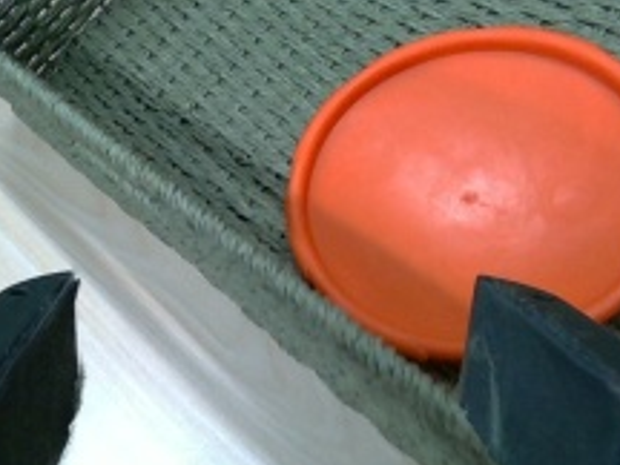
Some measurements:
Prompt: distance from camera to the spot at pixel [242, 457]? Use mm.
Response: 259

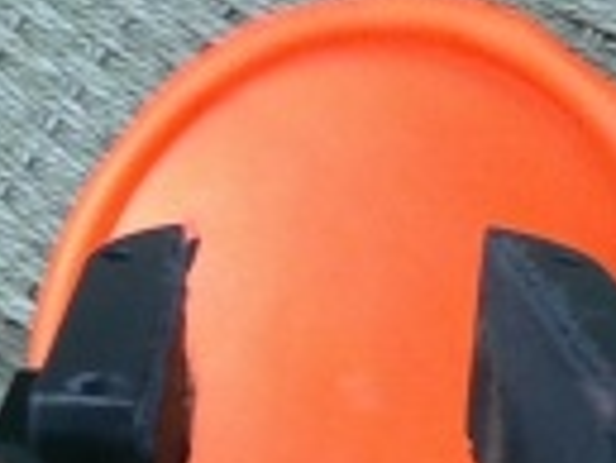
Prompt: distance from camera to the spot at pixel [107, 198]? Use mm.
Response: 220

